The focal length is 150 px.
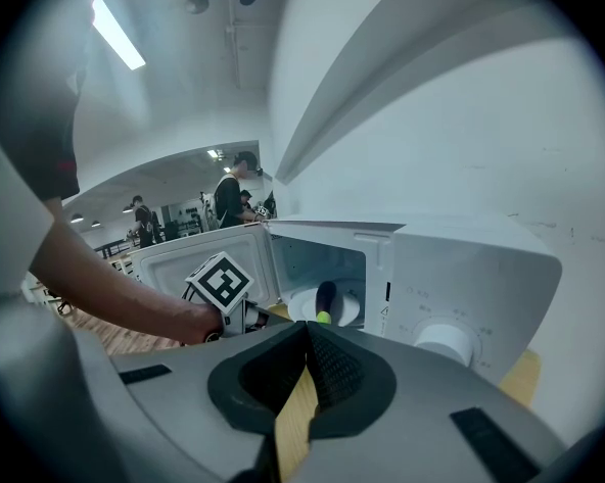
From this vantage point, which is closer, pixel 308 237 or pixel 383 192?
pixel 308 237

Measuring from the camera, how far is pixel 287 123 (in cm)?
103.0

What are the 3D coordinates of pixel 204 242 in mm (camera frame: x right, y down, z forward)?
(-229, 1, 329)

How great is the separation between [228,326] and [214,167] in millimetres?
4222

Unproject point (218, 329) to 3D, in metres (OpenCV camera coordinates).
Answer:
(-0.115, 0.118, 0.177)

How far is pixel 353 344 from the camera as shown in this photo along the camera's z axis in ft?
0.231

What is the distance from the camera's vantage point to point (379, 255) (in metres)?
0.138

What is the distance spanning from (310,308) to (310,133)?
3.539 ft

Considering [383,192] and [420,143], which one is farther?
[383,192]

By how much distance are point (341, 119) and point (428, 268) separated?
87.0 cm

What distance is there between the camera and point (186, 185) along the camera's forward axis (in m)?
3.218

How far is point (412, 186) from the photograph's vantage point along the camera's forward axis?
398 millimetres

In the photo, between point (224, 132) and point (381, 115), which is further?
point (224, 132)

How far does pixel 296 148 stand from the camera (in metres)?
1.213

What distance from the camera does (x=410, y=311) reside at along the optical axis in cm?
8.8

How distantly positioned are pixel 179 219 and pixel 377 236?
4842 mm

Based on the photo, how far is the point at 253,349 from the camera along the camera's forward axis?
6.6cm
